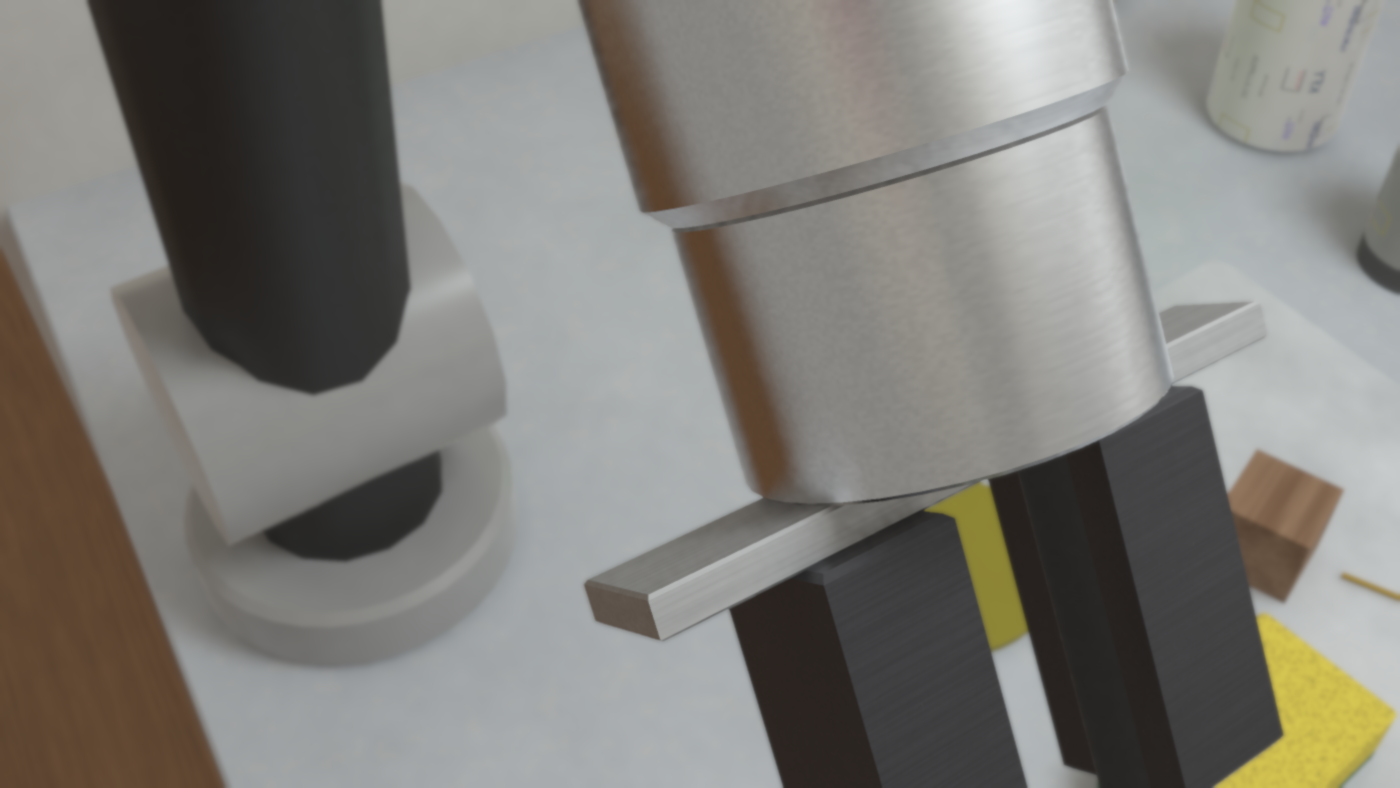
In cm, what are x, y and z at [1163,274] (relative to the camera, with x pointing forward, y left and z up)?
(79.6, -24.2, 6.2)

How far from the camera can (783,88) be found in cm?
17.0

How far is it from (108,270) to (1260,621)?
59.4 cm

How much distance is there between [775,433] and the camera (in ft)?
0.627

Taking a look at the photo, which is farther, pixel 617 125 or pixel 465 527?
pixel 465 527

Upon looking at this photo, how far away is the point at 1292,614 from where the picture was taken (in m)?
0.647

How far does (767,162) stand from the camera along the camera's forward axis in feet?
0.570

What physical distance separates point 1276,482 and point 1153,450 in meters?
0.472

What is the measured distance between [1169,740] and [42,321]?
83.1 centimetres

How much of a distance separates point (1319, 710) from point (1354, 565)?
0.361 feet

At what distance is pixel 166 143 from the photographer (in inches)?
17.58

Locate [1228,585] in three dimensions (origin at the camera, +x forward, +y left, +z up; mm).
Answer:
(220, -76, -28)

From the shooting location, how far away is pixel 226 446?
0.538 meters

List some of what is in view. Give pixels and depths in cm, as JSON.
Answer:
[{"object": "block", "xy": [1279, 521], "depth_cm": 63.2}]

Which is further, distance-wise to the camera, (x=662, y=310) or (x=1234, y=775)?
(x=662, y=310)

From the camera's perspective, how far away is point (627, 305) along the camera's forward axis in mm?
784

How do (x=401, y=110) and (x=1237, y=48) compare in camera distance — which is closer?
(x=1237, y=48)

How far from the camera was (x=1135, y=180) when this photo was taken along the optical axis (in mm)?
849
